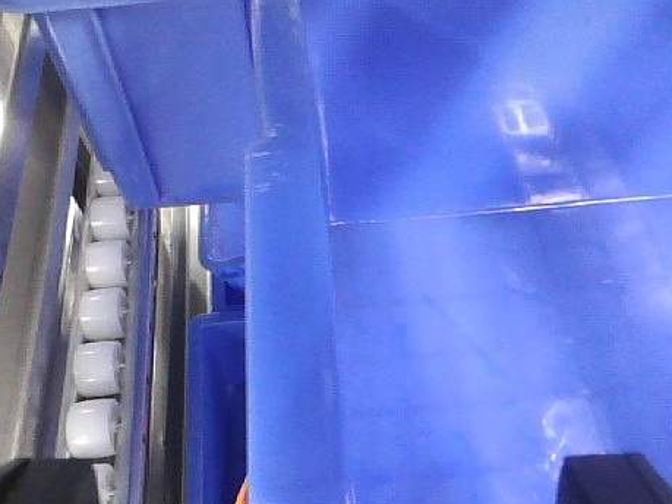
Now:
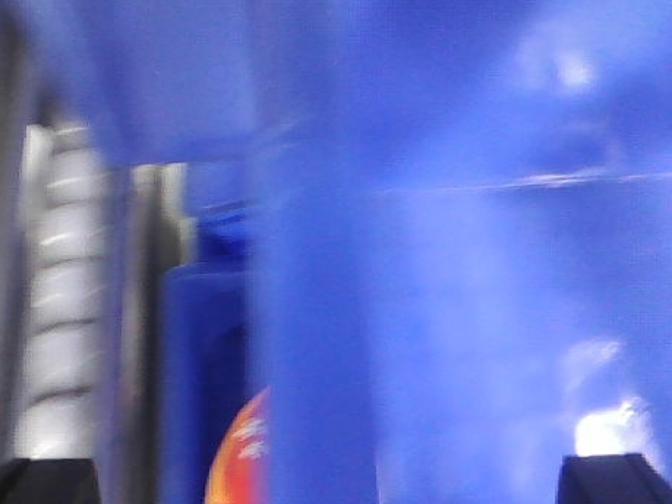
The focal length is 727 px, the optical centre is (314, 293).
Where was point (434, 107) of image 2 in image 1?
[409, 148]
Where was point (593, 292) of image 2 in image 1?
[556, 305]
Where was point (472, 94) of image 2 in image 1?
[439, 136]
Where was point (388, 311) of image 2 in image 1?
[376, 322]
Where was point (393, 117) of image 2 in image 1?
[375, 157]
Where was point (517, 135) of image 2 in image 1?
[483, 172]
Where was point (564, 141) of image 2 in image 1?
[524, 177]
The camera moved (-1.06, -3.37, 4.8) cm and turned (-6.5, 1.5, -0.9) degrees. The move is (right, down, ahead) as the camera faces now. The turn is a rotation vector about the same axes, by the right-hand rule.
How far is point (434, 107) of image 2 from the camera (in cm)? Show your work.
Same point in image 1: (409, 148)
Lens distortion: small
Corrected for the turn = (409, 148) rotated by (6.5, -1.5, 0.9) degrees = (395, 62)
Parallax in y = 62 - 107 = -45 px
Pixels from centre = 62 - 293 = -231 px
Depth = (focal length * move down - pixels from centre * move ahead) / parallax = (727 * (-3.37) - (-231) * 4.8) / (-45) = (-2449.99 - (-1108.8)) / (-45) = -1341.19 / (-45) = 29.8 cm
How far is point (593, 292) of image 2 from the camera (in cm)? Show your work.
Same point in image 1: (556, 305)
Lens distortion: small
Corrected for the turn = (556, 305) rotated by (6.5, -1.5, 0.9) degrees = (536, 226)
Parallax in y = 226 - 292 = -66 px
Pixels from centre = 226 - 293 = -67 px
Depth = (focal length * move down - pixels from centre * move ahead) / parallax = (727 * (-3.37) - (-67) * 4.8) / (-66) = (-2449.99 - (-321.6)) / (-66) = -2128.39 / (-66) = 32.2 cm
